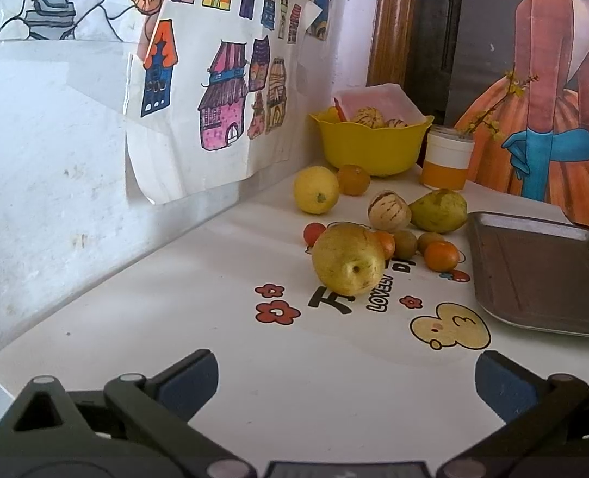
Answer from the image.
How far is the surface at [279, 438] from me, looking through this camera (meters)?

0.171 m

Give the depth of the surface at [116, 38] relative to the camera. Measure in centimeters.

24.1 cm

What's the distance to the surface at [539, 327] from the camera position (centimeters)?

24.6 cm

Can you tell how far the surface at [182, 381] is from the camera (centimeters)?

10.6 cm

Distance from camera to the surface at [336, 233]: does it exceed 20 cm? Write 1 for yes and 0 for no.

1

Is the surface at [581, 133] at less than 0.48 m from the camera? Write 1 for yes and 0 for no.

0

